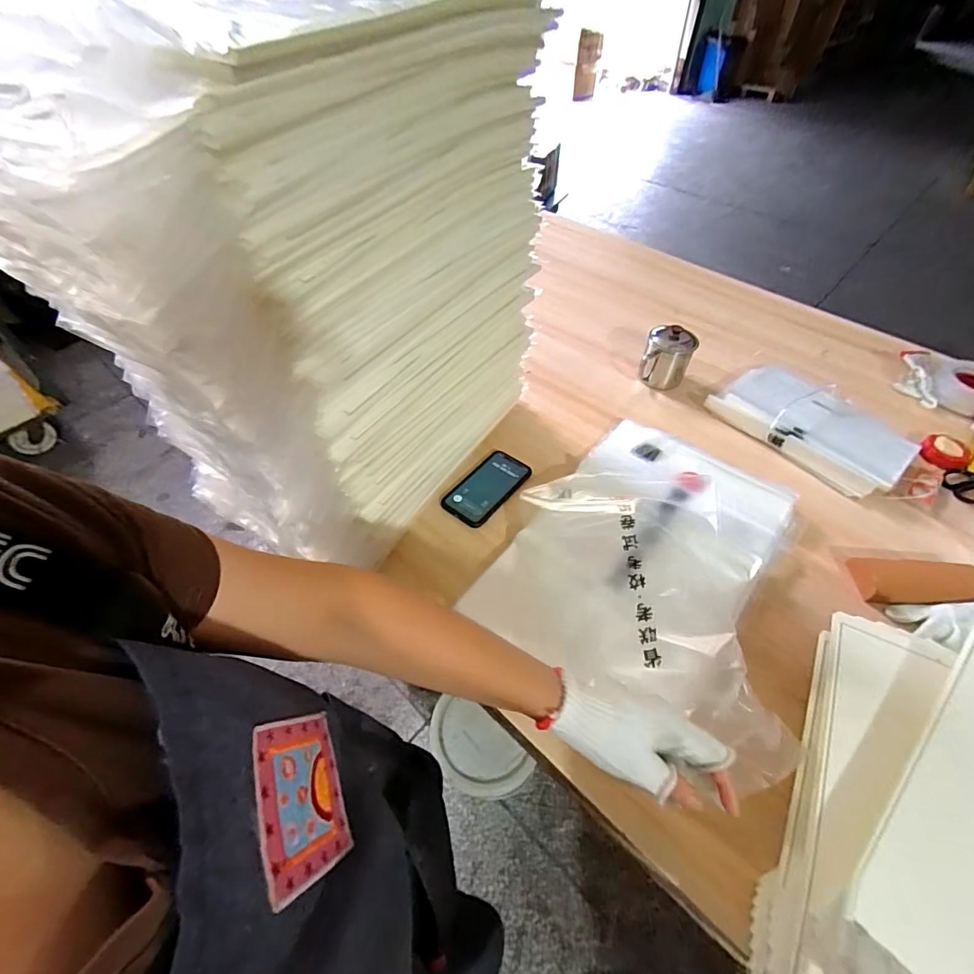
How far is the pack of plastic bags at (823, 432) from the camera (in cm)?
82.8
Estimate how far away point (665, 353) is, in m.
0.869
